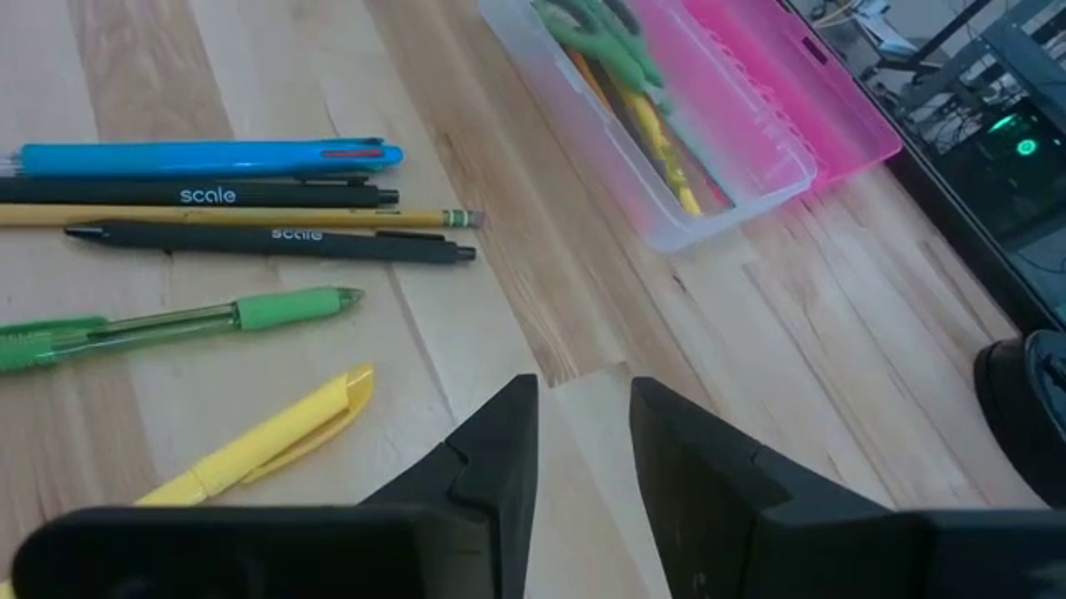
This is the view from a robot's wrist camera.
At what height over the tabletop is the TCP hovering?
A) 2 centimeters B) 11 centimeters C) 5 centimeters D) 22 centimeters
B)
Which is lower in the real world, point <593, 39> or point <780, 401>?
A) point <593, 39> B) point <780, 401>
B)
